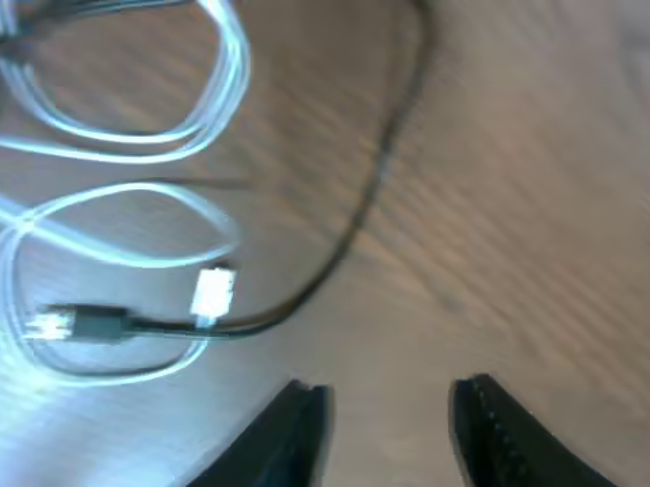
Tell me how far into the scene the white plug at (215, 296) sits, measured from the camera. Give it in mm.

244 mm

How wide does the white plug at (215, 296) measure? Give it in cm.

1.9 cm

